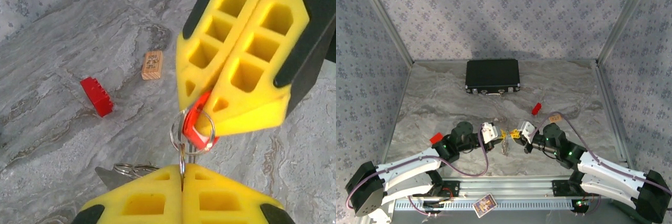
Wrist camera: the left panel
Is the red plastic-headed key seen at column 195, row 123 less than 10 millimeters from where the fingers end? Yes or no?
No.

